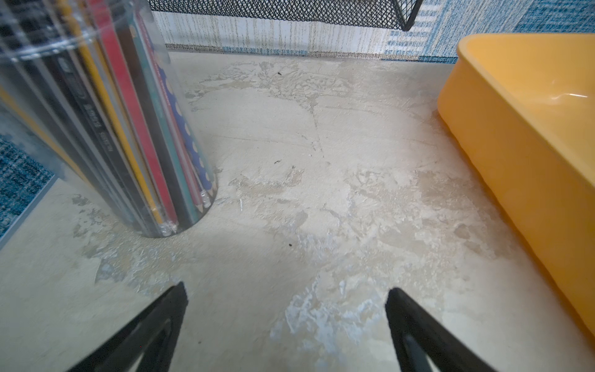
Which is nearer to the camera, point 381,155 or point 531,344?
point 531,344

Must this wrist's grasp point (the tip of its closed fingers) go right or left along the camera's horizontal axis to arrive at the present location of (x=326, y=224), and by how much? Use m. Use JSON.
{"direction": "right", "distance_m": 0.031}

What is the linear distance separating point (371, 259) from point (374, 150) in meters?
0.114

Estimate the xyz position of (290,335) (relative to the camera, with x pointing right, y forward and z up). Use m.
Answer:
(0.001, 0.135, -0.094)

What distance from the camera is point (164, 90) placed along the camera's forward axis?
0.122 m

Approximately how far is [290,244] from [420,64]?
1.136 feet

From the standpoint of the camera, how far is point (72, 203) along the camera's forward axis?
0.186 meters

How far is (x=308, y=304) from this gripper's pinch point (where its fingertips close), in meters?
0.060

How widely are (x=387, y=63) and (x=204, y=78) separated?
28.3cm

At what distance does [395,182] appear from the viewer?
20.4 cm

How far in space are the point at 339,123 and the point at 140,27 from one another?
0.201 meters

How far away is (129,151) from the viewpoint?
0.112 meters

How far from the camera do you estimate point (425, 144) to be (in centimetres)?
23.4

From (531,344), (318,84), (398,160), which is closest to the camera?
(531,344)

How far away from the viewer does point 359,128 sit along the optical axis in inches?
9.70

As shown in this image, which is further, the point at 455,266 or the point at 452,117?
the point at 452,117

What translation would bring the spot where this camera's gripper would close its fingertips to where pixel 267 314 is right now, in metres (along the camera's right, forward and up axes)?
(-0.015, 0.046, -0.035)

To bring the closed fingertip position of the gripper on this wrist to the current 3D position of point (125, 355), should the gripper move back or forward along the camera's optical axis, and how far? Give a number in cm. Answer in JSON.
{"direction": "back", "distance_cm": 3.4}

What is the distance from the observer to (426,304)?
5.76 inches

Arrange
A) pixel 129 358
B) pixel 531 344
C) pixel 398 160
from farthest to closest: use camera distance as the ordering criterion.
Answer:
pixel 398 160 > pixel 531 344 > pixel 129 358

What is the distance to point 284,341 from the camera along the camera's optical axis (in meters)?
0.133

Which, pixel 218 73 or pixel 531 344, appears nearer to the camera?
pixel 531 344

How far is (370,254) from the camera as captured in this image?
165 millimetres

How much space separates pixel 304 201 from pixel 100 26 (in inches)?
6.24

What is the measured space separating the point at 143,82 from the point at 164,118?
0.83 inches

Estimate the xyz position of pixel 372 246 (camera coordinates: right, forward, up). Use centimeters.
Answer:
(6.7, 16.8, -4.9)

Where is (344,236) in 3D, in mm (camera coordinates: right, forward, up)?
(46, 173, -43)
